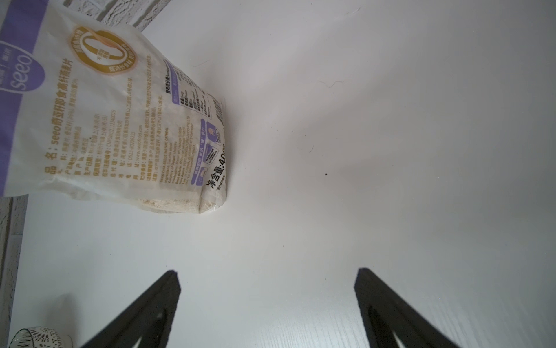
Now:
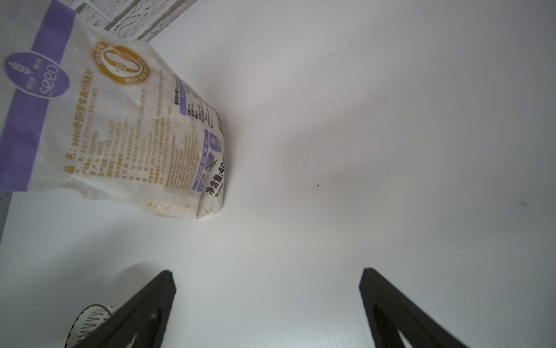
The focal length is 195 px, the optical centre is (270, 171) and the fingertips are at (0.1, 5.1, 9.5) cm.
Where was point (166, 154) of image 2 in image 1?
[159, 148]
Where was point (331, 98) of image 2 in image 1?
[338, 76]
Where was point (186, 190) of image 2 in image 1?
[184, 185]
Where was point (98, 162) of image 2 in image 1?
[82, 160]
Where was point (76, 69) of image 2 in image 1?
[51, 58]
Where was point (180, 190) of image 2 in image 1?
[177, 185]
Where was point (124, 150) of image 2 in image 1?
[111, 146]
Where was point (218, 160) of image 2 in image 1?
[217, 151]
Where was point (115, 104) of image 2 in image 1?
[99, 96]
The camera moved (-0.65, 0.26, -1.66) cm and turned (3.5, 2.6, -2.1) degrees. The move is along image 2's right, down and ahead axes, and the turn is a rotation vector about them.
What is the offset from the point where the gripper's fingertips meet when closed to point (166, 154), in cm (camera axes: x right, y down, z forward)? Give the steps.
Same point in image 1: (159, 148)
Lens distortion: small
Without the rotation = (159, 148) rotated by (-3.5, -2.6, 2.1) degrees = (148, 155)
Parallax in x = 148 − 166 = -18 px
Pixels from centre = 148 − 270 = -122 px
Depth = (focal length × move right − pixels from centre × move ahead) / parallax = (195 × (-0.65) − (-122) × (-1.66)) / (-18) = (-126.75 − 202.52) / (-18) = -329.27 / (-18) = 18.3 cm
Right of the camera = (x − centre x) × depth / focal length = (166 − 270) × 18.3 / 195 = -9.8 cm
Down from the camera = (y − centre y) × depth / focal length = (154 − 171) × 18.3 / 195 = -1.6 cm
Offset = (right, down, depth) − fingertips = (-9.8, -1.6, 18.3) − (0.1, 5.1, 9.5) = (-9.9, -6.7, 8.8) cm
Would the fingertips close on that exact spot? no
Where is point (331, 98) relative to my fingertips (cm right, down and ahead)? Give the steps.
Same point in image 1: (338, 76)
Lens distortion: small
Without the rotation = (338, 76) rotated by (-3.5, -2.6, 2.1) degrees = (330, 94)
Parallax in y = 94 − 98 = -4 px, too small to triangulate
Depth by eye ≈ 23.7 cm
Right of the camera ≈ 7.4 cm
Down from the camera ≈ -8.3 cm
Offset = (right, down, depth) − fingertips = (7.4, -8.3, 23.7) − (0.1, 5.1, 9.5) = (7.3, -13.4, 14.2) cm
Would the fingertips close on that exact spot? no
